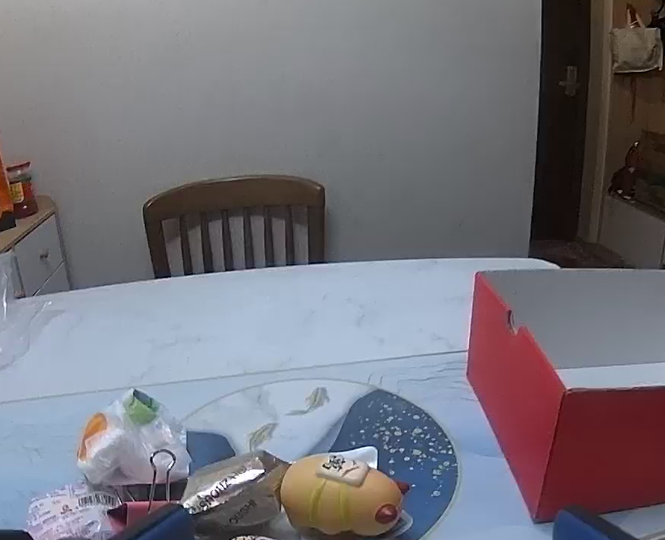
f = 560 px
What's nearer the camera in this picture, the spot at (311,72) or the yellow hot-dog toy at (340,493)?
The yellow hot-dog toy at (340,493)
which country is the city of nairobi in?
nairobi is in kenya.
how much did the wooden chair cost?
i can't tell the chair's price from a photo.
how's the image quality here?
it's a bit soft and grainy, but the main things are still easy to make out.
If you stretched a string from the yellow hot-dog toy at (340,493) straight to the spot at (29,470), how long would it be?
0.291 metres
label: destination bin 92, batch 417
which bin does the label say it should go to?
bin 92
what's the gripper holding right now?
nothing that i can see
